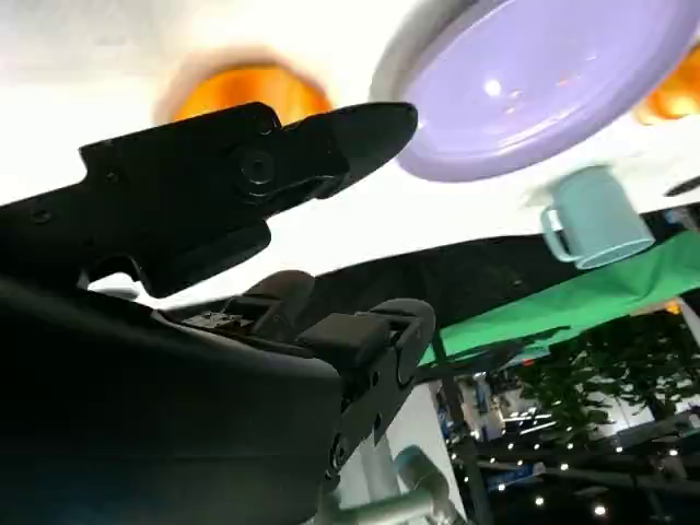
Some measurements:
<question>does the surface at (356,98) sit closer to the lens than the surface at (579,346) does
True or false?</question>
<answer>True.</answer>
<question>Where along the depth axis is the surface at (669,86), counting from the camera?</question>
<answer>32.0 cm.</answer>
<question>Looking at this photo, what's the depth of the surface at (674,31)?</question>
<answer>26.9 cm.</answer>
<question>What's the z-distance of the surface at (340,106) from the camera?</question>
<answer>28.0 cm.</answer>
